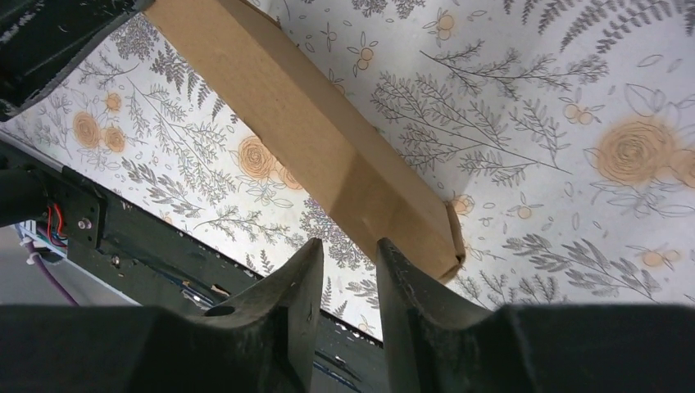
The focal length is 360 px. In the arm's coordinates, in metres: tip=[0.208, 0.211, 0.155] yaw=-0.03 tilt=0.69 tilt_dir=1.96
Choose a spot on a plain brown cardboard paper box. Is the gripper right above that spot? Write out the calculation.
Plain brown cardboard paper box: pixel (311, 139)
Where the gripper would land: (357, 235)
Gap right in the image ≈ -0.021 m
Gap up in the image ≈ 0.041 m
Image right, in the arm's axes = (cos(yaw), sin(yaw)) = (cos(-0.03), sin(-0.03)) = (1.000, -0.030)
Image up, in the arm's axes = (-sin(yaw), cos(yaw)) = (0.030, 1.000)
Move = gap right × image right + gap up × image up = -0.021 × (1.000, -0.030) + 0.041 × (0.030, 1.000) = (-0.020, 0.042) m
Goal = tip + move = (0.208, 0.211) + (-0.020, 0.042) = (0.188, 0.253) m
Length of the move = √((-0.020)² + 0.042²) = 0.047 m
Lined up (within 0.02 m)? 0.047 ≥ 0.02, so no
